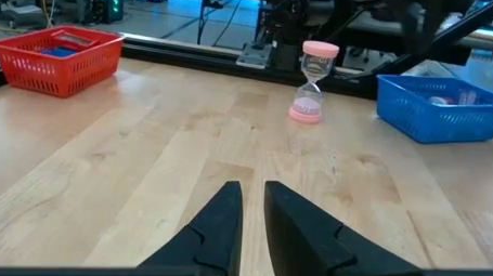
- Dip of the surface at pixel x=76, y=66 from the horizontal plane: 82 degrees
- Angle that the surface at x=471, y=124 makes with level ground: 86 degrees
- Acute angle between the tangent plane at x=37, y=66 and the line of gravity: 7 degrees
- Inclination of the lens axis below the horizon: 28 degrees
